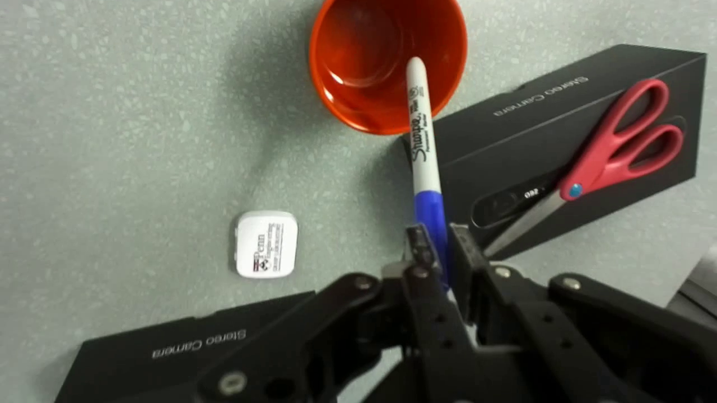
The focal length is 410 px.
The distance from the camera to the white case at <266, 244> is 0.34 m.
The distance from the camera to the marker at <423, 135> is 0.20 m.
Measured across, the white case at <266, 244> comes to 0.05 m.
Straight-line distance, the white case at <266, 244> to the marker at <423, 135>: 0.19 m.
